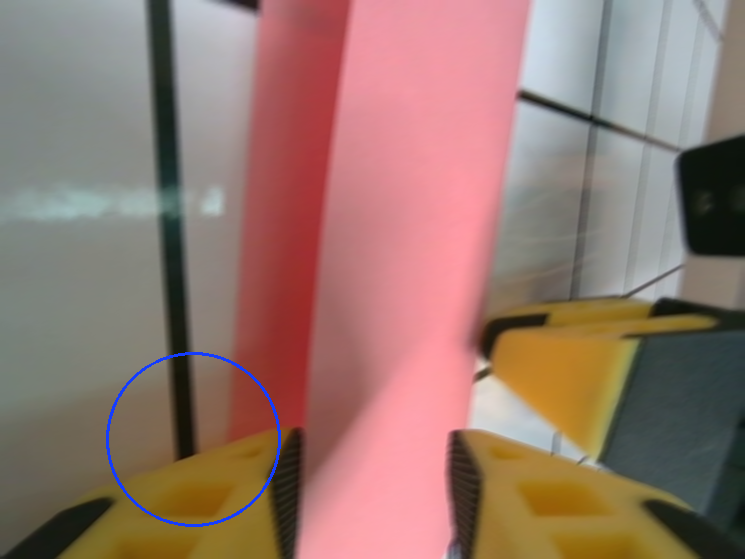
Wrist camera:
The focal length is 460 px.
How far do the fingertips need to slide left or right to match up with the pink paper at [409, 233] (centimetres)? 0.8 cm to the right
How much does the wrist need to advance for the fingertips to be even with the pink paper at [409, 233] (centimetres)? 4.4 cm
